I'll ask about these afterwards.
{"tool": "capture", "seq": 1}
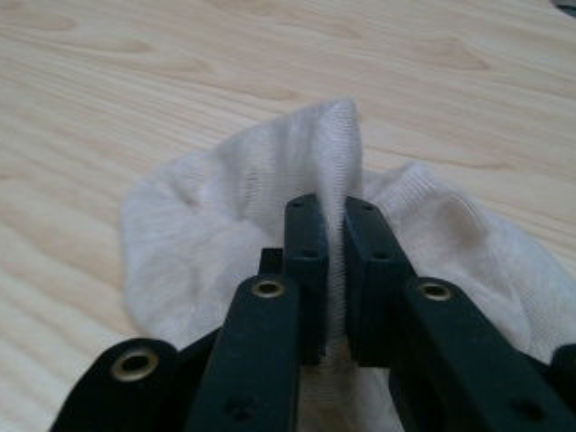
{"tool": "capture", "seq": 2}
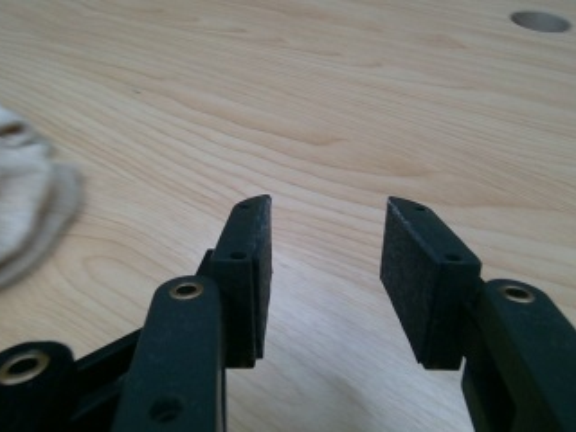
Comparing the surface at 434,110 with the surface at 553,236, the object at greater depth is the surface at 434,110.
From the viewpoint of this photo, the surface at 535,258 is 158 millimeters away.
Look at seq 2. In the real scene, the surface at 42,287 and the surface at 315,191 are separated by 119 millimeters, point to point.
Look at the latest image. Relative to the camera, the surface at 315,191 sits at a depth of 186 millimeters.
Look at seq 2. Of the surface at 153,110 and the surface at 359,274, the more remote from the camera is the surface at 153,110.
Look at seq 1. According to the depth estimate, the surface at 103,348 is 124 millimeters from the camera.
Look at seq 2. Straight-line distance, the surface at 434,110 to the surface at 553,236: 104 millimeters.
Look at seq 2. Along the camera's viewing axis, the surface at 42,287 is 151 millimeters out.
